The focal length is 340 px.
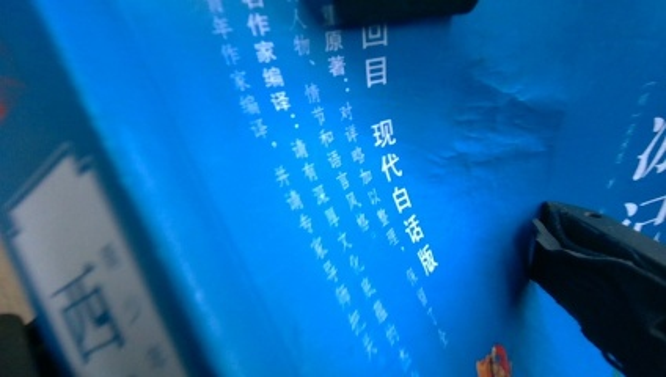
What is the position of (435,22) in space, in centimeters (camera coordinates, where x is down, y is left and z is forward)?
(-2.9, -1.8, 6.0)

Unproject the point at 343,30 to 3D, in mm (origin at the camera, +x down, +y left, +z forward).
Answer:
(-24, -2, 53)

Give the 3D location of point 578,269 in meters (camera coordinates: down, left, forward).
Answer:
(0.016, -0.049, 0.067)

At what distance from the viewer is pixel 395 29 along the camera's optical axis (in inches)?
2.23

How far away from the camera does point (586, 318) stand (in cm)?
6.9

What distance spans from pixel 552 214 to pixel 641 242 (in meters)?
0.016

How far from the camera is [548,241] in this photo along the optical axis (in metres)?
0.073

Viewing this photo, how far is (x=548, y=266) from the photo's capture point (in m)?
0.073

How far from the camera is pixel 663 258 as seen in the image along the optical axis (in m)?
0.057

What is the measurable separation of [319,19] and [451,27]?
26 millimetres

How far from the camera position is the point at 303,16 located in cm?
4.9

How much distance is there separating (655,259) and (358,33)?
62 mm

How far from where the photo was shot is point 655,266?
0.057 metres

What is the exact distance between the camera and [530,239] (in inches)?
3.09

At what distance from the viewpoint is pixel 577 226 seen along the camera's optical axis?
0.071 meters
